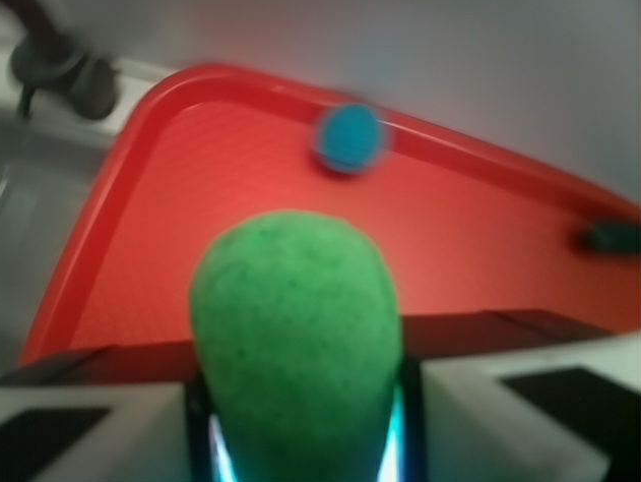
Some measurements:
Prompt: In this image, which is closer: the spot at (56,174) or the spot at (349,144)? Answer in a sentence.
Response: When the spot at (56,174) and the spot at (349,144) are compared by distance to the camera, the closer is the spot at (349,144).

Prompt: Estimate how far the spot at (456,217) lies from the spot at (56,174) in the physical scene. In centimeters, please. Answer in a sentence.
Response: The estimated distance from the spot at (456,217) to the spot at (56,174) is 29.4 cm.

Prompt: At what distance from the camera does the spot at (440,192) appear in centimeters? Answer in a sentence.
Response: The spot at (440,192) lies at roughly 21.8 cm from the camera.

